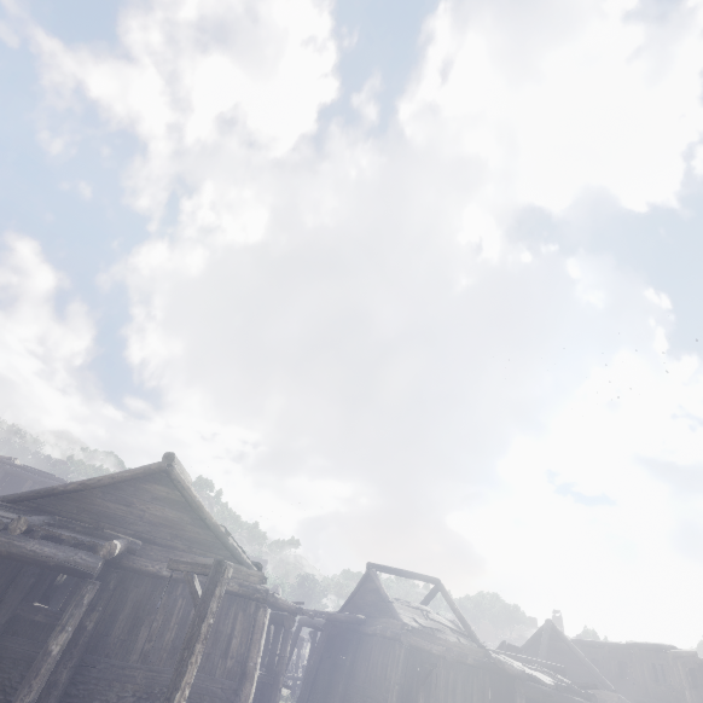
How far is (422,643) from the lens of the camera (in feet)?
61.5

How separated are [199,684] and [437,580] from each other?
1775cm

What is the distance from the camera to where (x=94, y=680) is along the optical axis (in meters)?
10.5

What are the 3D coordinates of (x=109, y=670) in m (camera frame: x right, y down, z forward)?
(-6.60, 8.78, 10.69)

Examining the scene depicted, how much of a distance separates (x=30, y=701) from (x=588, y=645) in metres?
34.6

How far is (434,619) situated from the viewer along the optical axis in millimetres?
20524

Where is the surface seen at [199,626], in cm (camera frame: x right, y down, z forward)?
(-272, 498, 701)

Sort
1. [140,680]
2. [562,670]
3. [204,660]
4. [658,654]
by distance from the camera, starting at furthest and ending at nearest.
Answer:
1. [658,654]
2. [562,670]
3. [204,660]
4. [140,680]

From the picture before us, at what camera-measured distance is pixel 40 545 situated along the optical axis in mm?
10059

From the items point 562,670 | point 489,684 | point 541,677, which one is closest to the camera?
point 541,677

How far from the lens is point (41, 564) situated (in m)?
9.87

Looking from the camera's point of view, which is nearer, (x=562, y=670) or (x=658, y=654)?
(x=562, y=670)

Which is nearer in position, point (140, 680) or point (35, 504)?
point (140, 680)

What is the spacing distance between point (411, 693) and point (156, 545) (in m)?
13.9

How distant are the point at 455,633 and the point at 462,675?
1.95m

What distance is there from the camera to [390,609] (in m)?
20.5

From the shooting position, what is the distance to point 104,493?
1298cm

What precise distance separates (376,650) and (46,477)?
30952mm

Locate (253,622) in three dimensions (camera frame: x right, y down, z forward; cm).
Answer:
(-312, 870, 1239)

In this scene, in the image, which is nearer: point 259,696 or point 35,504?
point 35,504

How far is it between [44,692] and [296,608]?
374 inches

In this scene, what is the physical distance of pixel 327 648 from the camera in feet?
80.8

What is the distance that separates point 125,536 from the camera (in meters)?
12.6
